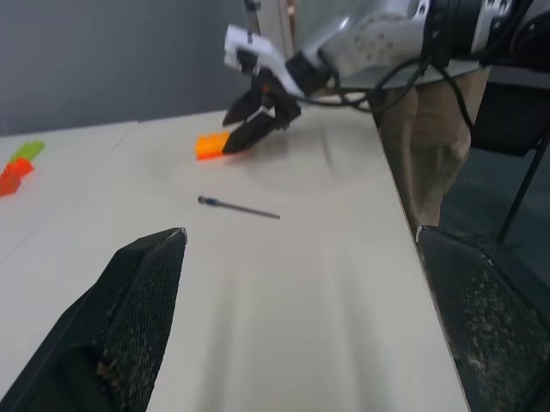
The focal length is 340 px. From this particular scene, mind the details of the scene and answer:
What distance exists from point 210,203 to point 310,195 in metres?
0.099

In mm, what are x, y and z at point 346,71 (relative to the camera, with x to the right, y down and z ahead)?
(75, -140, 344)

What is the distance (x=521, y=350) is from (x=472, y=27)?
298 millimetres

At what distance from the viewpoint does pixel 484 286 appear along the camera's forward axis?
0.233 ft

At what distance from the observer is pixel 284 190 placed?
0.337m

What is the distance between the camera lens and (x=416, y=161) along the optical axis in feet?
2.510

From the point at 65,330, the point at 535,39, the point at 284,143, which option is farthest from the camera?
the point at 284,143

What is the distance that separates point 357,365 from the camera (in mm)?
188

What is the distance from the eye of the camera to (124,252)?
0.076m

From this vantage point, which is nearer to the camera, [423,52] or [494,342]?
[494,342]

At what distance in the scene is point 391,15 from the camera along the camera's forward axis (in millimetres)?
284

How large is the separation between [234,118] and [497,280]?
378mm

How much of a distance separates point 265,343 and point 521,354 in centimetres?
16.4

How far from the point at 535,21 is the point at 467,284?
285mm

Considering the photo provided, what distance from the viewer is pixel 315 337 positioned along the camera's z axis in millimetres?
205

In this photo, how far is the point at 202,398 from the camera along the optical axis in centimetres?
18.5

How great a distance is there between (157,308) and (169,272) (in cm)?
1.2

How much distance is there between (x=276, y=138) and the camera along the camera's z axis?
0.431 metres

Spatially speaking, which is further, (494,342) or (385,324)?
(385,324)

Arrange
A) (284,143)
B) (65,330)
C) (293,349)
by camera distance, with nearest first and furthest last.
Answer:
(65,330)
(293,349)
(284,143)

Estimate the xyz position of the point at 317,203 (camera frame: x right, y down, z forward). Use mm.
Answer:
(41, -4, 313)

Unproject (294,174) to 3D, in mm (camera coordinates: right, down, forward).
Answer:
(22, -35, 357)

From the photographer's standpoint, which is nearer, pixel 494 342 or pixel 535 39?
pixel 494 342
